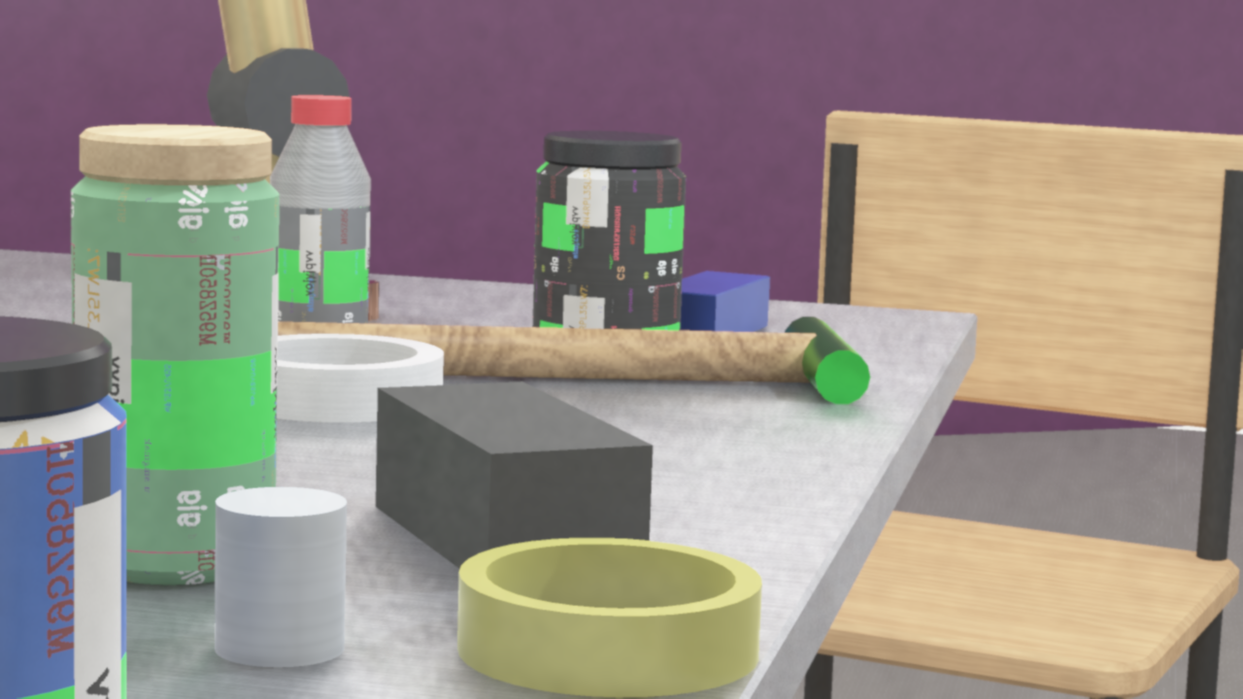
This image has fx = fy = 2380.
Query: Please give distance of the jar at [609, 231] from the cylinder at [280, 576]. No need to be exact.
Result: 22 inches
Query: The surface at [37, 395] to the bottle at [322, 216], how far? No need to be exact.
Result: 24 inches
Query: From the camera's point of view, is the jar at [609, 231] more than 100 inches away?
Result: no
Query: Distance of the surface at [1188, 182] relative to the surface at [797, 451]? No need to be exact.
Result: 49 inches
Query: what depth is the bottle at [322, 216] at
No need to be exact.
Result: 47 inches
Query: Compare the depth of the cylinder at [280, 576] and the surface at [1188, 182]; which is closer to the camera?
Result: the cylinder at [280, 576]
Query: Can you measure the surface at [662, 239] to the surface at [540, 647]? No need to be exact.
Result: 23 inches
